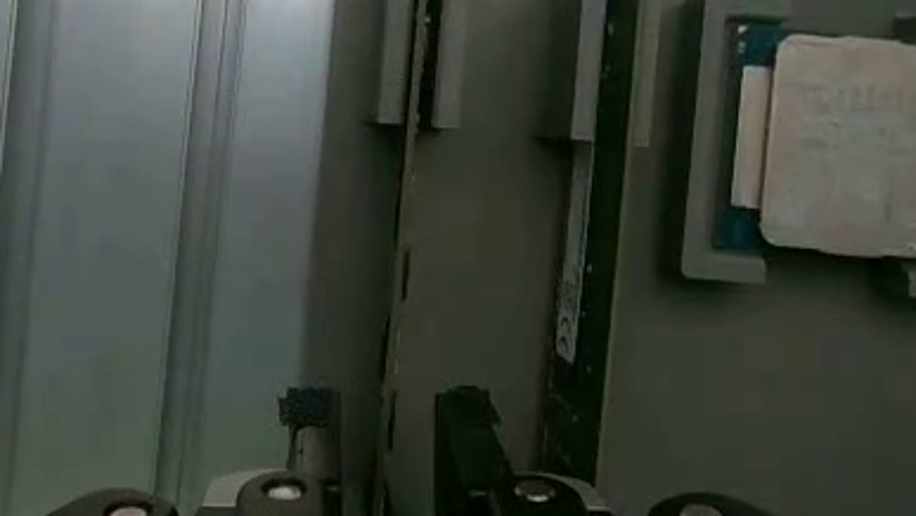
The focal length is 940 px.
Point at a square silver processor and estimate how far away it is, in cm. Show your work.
Position in the image: (872, 114)
Edges: (856, 254), (880, 42)
Size in pixels = sqrt((880 - 856)**2 + (254 - 42)**2) = 213 px
Real size ~ 4.2 cm
Depth = focal length * real size / size in pixels = 940 * 4.2 / 213 = 18.5 cm
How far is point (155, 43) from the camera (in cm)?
20.0
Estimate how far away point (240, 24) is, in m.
0.201
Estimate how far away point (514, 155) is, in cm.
19.6
